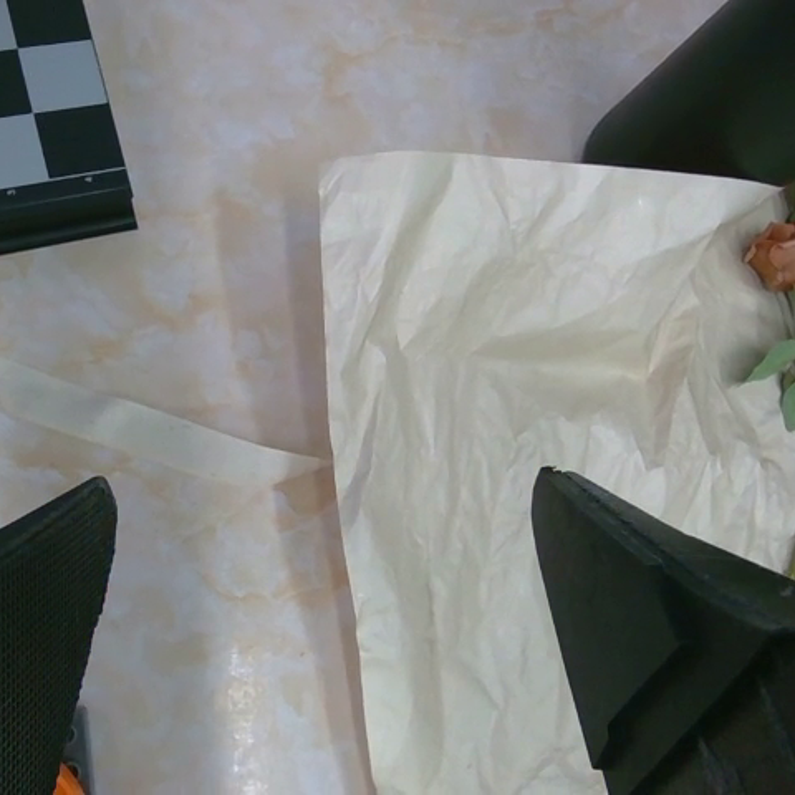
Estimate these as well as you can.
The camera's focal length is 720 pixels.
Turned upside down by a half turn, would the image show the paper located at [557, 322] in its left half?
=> yes
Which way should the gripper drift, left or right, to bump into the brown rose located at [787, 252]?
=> right
